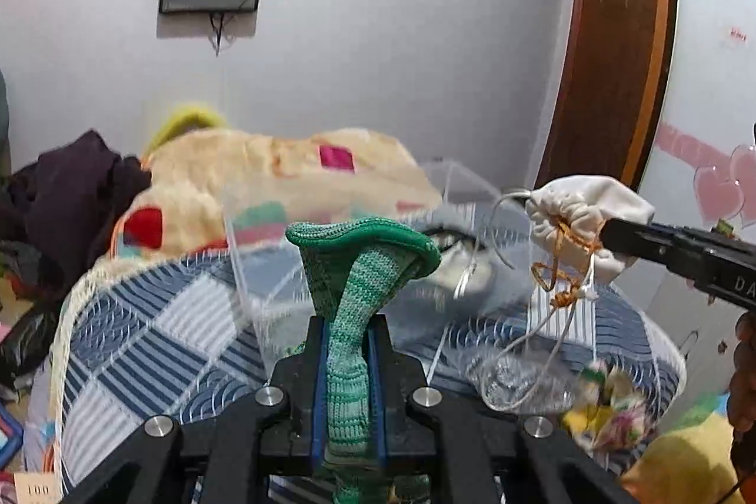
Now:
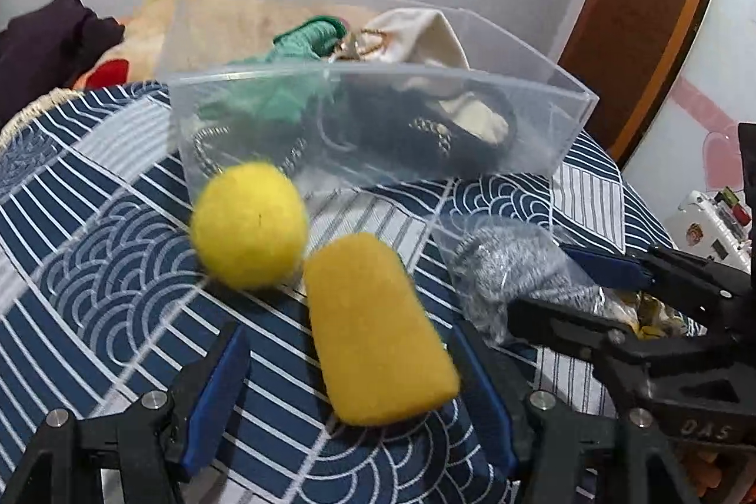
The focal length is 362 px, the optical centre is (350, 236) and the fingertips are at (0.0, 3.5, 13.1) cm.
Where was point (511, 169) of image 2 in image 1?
[494, 303]
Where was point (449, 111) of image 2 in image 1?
[441, 274]
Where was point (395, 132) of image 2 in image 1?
[402, 311]
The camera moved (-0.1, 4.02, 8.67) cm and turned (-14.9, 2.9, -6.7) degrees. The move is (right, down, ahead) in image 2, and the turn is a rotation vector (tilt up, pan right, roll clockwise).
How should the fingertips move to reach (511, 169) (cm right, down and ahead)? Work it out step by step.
Match in image 1: (494, 303)
Lens distortion: too large to triangulate
Depth ≈ 22.6 cm
Right of the camera ≈ 11.0 cm
Down from the camera ≈ -4.5 cm
Offset = (right, down, depth) - fingertips = (11.0, -4.5, 22.6) - (0.0, 3.5, 13.1) = (11.0, -8.0, 9.5) cm
Would the fingertips close on that exact spot? no
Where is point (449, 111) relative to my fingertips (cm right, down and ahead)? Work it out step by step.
Match in image 1: (441, 274)
Lens distortion: too large to triangulate
Depth ≈ 16.6 cm
Right of the camera ≈ 4.9 cm
Down from the camera ≈ -6.1 cm
Offset = (right, down, depth) - fingertips = (4.9, -6.1, 16.6) - (0.0, 3.5, 13.1) = (4.9, -9.6, 3.5) cm
Would the fingertips close on that exact spot? no
